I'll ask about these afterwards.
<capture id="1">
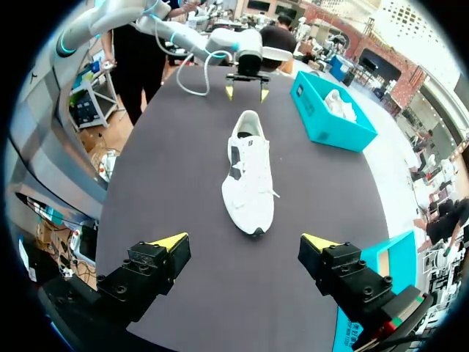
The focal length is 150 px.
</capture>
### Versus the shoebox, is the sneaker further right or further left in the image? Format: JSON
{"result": "left"}

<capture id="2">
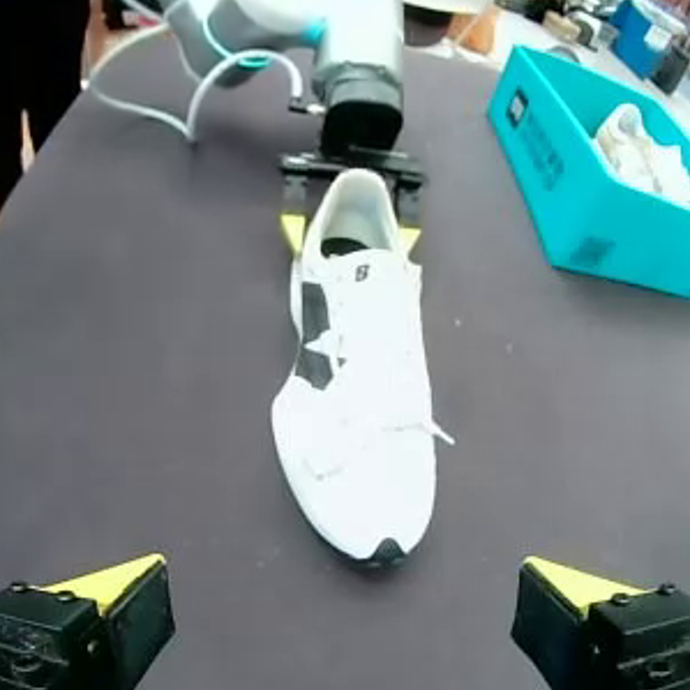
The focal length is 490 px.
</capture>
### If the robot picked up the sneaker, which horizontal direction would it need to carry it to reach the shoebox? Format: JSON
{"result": "right"}

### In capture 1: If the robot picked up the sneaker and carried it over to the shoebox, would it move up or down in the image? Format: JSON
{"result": "up"}

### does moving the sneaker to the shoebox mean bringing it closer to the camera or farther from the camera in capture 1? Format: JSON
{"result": "farther"}

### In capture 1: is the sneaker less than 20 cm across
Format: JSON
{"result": true}

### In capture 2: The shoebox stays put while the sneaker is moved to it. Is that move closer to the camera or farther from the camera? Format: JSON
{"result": "farther"}

